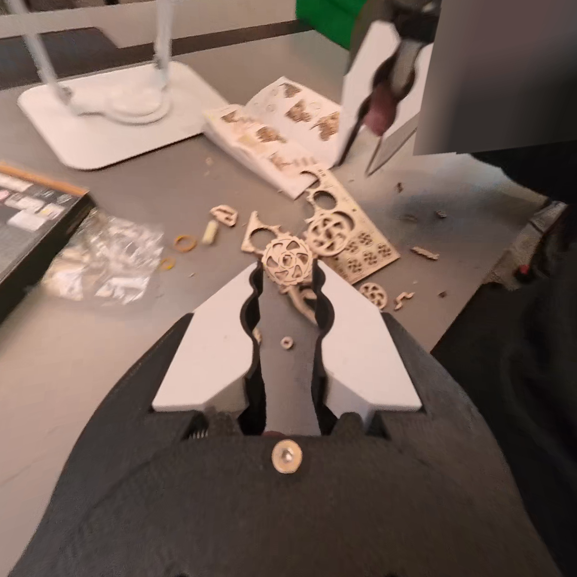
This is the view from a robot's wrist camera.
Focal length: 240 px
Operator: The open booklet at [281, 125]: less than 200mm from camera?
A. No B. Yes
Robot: A.
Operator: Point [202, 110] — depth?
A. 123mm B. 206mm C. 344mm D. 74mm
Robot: C.
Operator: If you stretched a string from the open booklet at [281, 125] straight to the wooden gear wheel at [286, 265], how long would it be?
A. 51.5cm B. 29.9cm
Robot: B.
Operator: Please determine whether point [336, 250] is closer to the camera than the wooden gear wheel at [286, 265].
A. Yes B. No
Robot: B.
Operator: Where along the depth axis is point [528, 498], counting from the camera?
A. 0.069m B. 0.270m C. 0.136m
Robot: C.
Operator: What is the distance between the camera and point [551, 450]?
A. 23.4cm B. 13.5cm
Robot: B.
